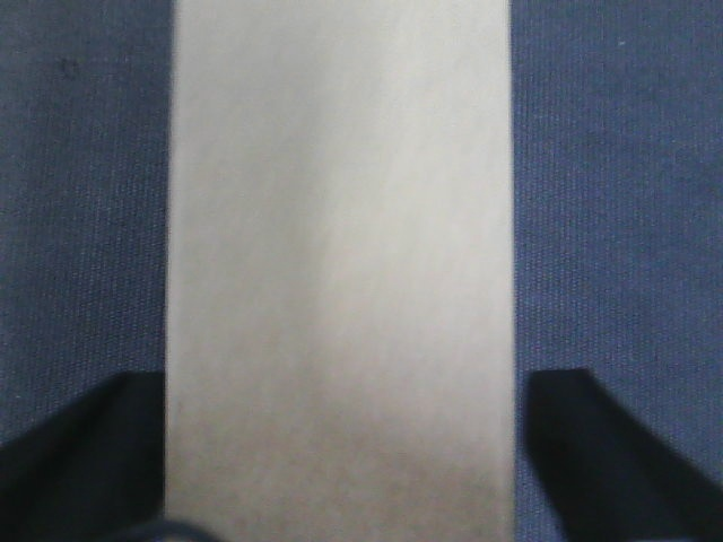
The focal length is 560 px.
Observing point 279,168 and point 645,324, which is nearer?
point 279,168

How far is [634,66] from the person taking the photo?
0.24m

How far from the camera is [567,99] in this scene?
241 mm

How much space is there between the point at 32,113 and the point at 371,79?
202 mm

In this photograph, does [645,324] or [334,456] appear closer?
[334,456]

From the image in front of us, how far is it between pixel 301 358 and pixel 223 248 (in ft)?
0.07

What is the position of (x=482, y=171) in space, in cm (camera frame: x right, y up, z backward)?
(2.3, 1.3, -9.2)

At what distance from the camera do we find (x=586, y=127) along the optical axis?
240mm

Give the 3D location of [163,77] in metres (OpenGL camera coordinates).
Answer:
(-0.078, 0.073, -0.240)

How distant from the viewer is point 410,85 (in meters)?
0.09

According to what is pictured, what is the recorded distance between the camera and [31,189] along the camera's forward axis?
23.6 centimetres

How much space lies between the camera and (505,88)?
0.311ft

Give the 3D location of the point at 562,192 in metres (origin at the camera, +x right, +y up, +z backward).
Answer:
(0.092, 0.023, -0.238)

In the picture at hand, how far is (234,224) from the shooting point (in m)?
0.09

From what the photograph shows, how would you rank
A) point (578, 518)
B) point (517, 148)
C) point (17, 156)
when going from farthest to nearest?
point (17, 156) → point (517, 148) → point (578, 518)

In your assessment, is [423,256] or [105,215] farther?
[105,215]

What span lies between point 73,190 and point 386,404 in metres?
0.20

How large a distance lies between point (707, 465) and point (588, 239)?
0.339ft

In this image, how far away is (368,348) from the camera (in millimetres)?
86

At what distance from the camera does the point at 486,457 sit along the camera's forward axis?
0.276 ft

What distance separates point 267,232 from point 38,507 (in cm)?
4.7

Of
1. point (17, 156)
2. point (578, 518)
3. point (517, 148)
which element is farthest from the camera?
point (17, 156)
